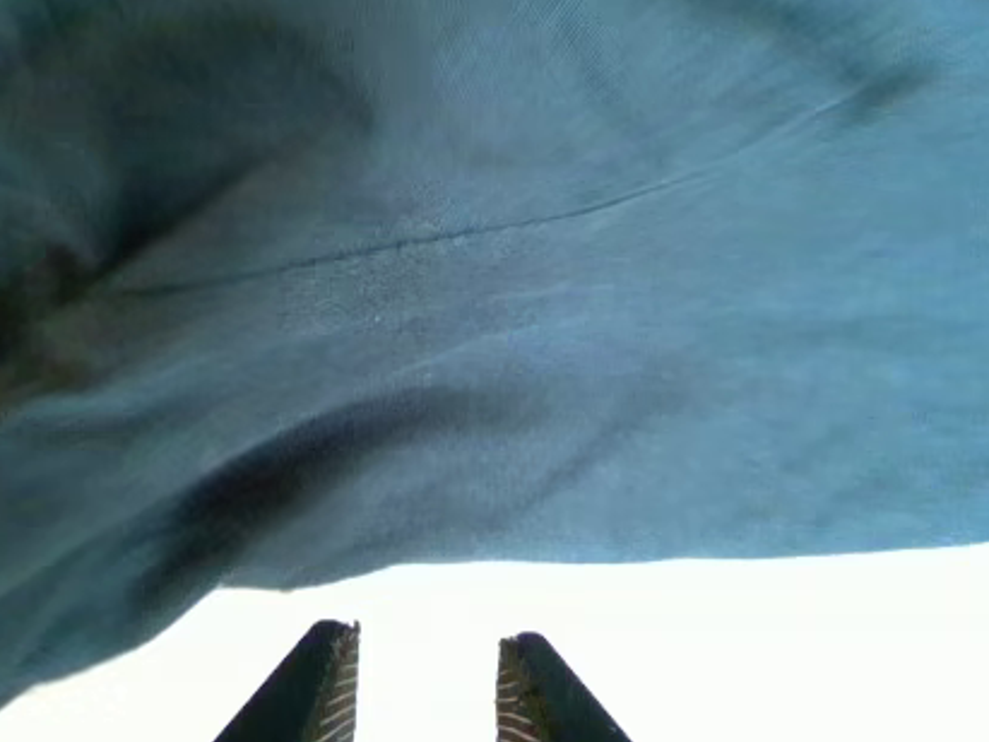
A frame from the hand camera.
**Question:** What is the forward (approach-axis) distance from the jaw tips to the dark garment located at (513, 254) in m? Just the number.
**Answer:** 0.076

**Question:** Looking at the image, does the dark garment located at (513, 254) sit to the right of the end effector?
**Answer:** Yes.

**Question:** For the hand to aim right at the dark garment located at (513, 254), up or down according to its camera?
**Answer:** up

